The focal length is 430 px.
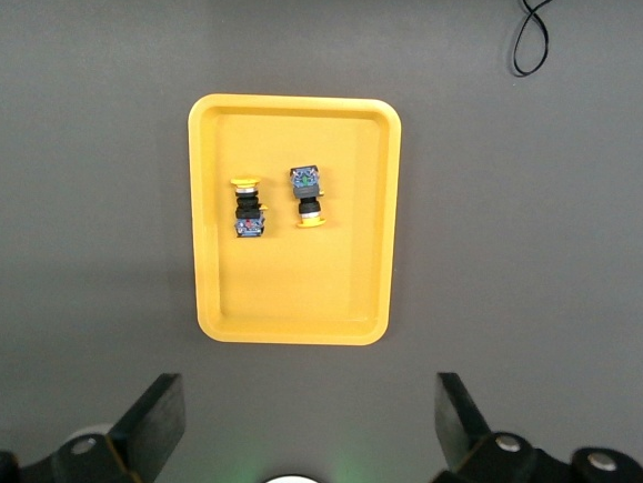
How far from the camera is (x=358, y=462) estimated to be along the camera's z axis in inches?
27.38

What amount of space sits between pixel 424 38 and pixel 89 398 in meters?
0.716

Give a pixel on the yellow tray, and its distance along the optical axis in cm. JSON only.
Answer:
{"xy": [294, 291], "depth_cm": 62.2}

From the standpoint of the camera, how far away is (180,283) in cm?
62.3

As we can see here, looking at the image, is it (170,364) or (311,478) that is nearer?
(170,364)

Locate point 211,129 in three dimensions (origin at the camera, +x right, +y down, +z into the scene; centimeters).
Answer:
(-14.3, -14.6, 55.9)

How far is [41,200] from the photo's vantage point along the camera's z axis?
0.595 metres

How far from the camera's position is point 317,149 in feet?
1.871

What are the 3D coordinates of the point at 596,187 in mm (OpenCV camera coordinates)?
(378, -75, 578)

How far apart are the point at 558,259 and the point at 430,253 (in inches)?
7.25

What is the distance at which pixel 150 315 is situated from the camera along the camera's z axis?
63.7cm

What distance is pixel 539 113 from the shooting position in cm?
55.5

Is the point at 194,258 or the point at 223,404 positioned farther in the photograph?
the point at 223,404

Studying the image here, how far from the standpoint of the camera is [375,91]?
552mm

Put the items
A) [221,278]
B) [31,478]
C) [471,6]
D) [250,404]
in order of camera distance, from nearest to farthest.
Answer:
1. [31,478]
2. [471,6]
3. [221,278]
4. [250,404]

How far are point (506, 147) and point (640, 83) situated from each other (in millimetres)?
185

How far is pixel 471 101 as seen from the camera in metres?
0.553

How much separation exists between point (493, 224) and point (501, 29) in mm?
253
